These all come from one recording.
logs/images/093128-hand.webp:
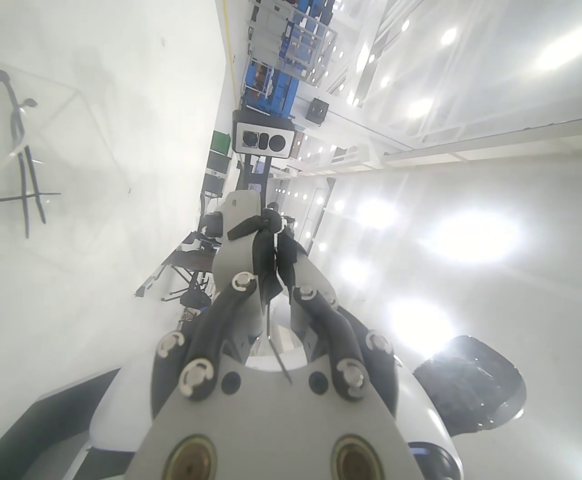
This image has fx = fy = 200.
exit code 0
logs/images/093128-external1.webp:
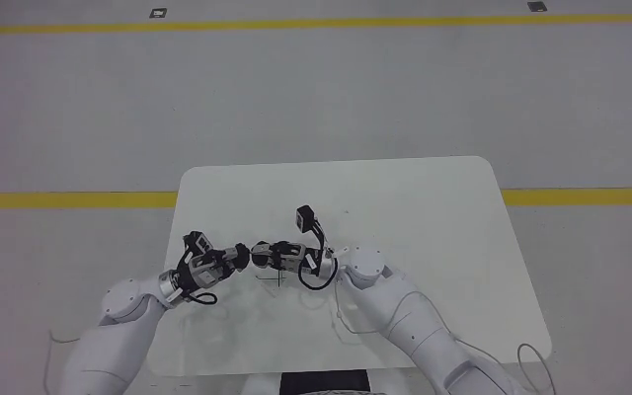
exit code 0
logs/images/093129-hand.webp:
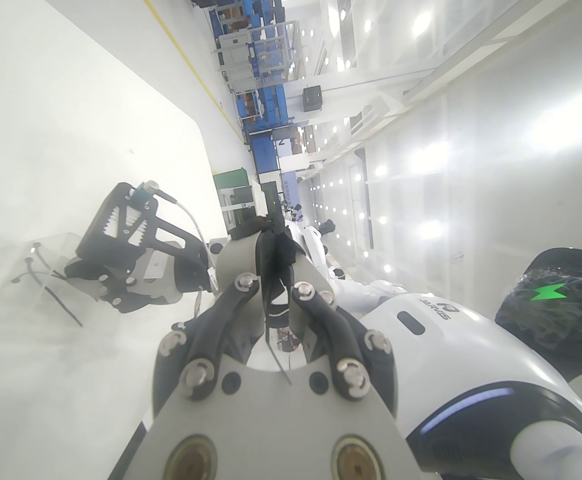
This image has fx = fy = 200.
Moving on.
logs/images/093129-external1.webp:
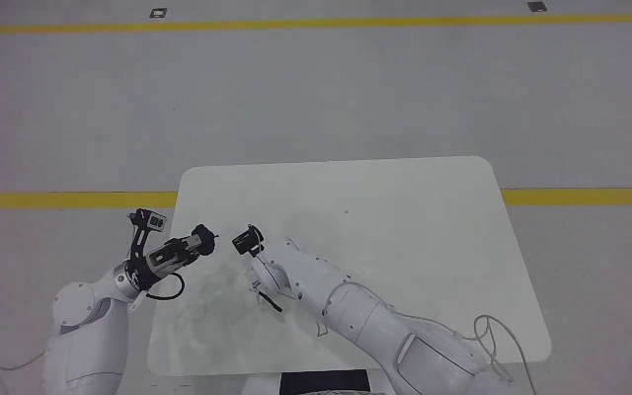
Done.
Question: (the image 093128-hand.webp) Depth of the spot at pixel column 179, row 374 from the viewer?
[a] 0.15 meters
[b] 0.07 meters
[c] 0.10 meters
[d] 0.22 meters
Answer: b

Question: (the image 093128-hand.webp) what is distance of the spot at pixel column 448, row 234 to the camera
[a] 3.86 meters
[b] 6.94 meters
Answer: a

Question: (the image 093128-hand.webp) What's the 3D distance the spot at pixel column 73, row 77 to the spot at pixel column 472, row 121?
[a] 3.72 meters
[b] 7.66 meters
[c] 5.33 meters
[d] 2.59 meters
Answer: c

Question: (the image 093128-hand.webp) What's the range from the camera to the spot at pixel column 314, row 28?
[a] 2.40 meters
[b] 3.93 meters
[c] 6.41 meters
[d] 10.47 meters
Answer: b

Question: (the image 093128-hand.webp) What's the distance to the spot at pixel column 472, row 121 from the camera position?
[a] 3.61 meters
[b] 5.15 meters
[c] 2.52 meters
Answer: a

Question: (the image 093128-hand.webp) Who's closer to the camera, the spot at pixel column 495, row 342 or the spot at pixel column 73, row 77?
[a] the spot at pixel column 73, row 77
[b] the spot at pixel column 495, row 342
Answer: a

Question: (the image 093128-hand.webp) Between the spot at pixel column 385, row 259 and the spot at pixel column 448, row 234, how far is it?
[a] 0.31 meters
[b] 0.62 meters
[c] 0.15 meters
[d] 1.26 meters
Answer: d

